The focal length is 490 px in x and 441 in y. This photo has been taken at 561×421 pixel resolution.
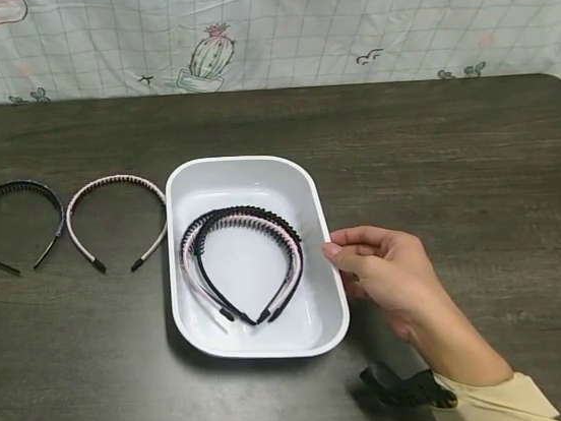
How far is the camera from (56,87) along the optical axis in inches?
25.20

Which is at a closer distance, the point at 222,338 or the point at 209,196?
the point at 222,338

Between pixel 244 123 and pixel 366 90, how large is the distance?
18.8 centimetres

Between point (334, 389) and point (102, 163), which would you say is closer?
point (334, 389)

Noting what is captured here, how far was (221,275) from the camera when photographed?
1.792ft

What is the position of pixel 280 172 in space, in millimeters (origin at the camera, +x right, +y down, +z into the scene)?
(0, -48, 584)

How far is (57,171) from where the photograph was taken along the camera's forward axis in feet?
1.963

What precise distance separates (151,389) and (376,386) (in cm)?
20.6

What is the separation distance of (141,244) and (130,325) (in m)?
0.103

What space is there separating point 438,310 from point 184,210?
27.5cm

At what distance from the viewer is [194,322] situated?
519mm

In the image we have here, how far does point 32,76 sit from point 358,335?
1.777ft

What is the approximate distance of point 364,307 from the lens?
1.921 feet

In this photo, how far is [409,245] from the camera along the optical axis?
1.658ft

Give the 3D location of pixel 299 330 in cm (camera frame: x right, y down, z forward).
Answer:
(1.6, 13.5, 53.9)

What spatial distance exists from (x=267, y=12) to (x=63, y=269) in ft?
1.413

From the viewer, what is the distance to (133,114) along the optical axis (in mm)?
674

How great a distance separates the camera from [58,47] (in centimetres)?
58.1

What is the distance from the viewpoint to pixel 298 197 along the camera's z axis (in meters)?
0.596

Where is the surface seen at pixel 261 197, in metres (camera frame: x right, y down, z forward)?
(-0.021, -0.016, 0.594)
